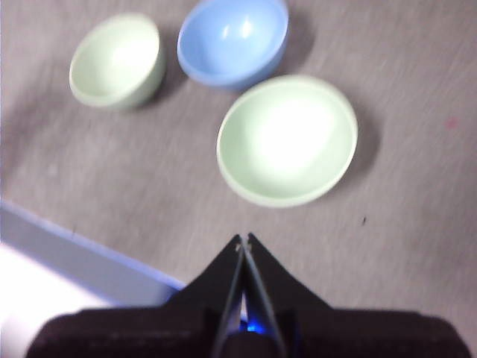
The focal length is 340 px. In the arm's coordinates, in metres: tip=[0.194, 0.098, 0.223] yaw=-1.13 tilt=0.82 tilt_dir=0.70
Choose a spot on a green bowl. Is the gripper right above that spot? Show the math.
Green bowl: pixel (287, 139)
Going straight down, the gripper lands at: (302, 292)
Gap right in the picture ~ -0.005 m
Gap up in the picture ~ 0.165 m
Picture right, in the arm's axes = (cos(yaw), sin(yaw)) = (cos(-1.13), sin(-1.13)) = (0.427, -0.904)
Picture up, in the arm's axes = (-sin(yaw), cos(yaw)) = (0.904, 0.427)
Move = gap right * picture right + gap up * picture up = -0.005 * (0.427, -0.904) + 0.165 * (0.904, 0.427) = (0.147, 0.075) m
Goal = tip + move = (0.194, 0.098) + (0.147, 0.075) = (0.341, 0.173) m
Distance to move = sqrt(0.147**2 + 0.075**2) = 0.165 m
Lined up (within 0.02 m)? 0.165 >= 0.02, so no
